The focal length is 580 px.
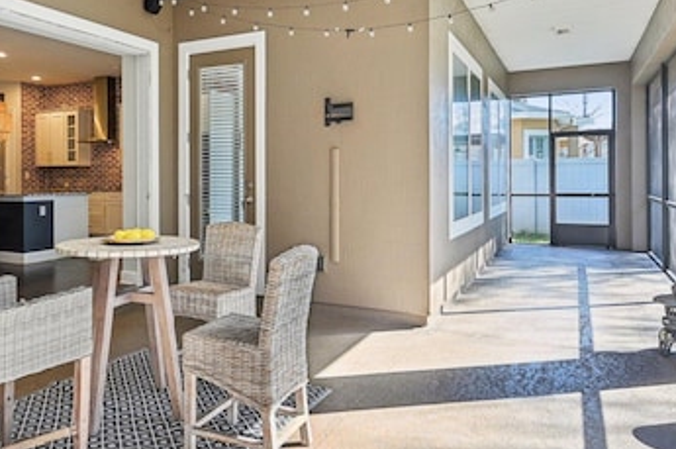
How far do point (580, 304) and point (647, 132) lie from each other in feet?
16.1

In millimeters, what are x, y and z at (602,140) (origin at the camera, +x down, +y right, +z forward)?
(-1412, 4219, 10256)

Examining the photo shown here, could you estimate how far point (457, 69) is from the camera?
19.8 ft

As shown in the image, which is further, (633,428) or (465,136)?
(465,136)

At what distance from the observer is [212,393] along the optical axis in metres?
3.28

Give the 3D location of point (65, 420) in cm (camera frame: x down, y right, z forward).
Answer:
(98, -136, 280)

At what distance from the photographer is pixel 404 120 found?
4879mm

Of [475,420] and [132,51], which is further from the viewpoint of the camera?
[132,51]

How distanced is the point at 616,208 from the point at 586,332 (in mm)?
5954

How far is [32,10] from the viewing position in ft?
13.3

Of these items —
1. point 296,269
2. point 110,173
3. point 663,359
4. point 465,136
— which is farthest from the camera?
point 110,173

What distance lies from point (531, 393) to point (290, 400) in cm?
134

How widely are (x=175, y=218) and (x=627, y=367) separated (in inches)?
155

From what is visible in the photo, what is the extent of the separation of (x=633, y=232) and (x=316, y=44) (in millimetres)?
6923

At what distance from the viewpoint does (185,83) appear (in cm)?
559

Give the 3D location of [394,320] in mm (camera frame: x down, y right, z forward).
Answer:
(772, 429, 4964)

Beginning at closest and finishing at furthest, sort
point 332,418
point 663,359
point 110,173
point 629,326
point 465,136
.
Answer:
point 332,418 → point 663,359 → point 629,326 → point 465,136 → point 110,173

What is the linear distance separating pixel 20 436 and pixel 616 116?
32.3 feet

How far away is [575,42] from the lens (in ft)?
27.5

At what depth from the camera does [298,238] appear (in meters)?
5.32

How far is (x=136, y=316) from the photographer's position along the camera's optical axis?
4.88m

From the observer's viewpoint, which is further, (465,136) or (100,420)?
(465,136)

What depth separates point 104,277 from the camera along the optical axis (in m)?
2.68
